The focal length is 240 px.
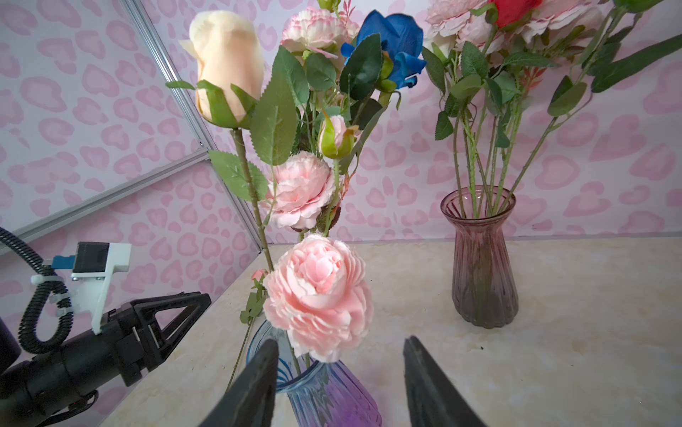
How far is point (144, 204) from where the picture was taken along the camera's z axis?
693 mm

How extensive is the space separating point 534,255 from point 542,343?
0.654 ft

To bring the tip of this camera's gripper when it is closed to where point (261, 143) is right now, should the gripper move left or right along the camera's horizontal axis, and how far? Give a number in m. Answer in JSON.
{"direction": "left", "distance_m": 0.054}

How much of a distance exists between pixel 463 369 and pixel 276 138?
0.418 meters

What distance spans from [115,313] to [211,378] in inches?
13.79

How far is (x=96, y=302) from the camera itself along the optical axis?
254 millimetres

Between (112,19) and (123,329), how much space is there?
84.2 cm

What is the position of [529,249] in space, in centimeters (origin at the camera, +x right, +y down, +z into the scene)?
(41.4, 7.1, 51.7)

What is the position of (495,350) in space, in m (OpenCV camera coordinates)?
(0.250, 0.202, 0.379)

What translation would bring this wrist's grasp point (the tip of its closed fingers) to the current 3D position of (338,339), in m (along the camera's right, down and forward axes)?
(0.001, 0.024, 0.057)

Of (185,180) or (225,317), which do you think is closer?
(225,317)

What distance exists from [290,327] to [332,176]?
11.1cm

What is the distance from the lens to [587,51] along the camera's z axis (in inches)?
10.40

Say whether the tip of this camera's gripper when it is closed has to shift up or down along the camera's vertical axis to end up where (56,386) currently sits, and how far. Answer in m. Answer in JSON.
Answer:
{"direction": "down", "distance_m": 0.098}

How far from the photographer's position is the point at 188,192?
79.9 cm

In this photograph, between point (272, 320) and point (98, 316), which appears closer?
point (272, 320)

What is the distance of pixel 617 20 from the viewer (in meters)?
0.249

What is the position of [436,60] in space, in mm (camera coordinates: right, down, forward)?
(129, -192, 317)

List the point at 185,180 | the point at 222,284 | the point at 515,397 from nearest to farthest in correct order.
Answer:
the point at 515,397 < the point at 185,180 < the point at 222,284

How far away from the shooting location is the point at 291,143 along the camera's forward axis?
18.0cm

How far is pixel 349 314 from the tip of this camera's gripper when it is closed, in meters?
0.063

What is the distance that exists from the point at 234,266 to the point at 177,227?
0.820ft

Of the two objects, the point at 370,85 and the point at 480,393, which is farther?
the point at 480,393

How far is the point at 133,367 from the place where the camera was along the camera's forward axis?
24.2cm

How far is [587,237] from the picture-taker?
50.6 cm

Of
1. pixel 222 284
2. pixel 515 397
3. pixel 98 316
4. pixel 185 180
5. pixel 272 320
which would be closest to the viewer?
pixel 272 320

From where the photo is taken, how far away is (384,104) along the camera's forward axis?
8.64 inches
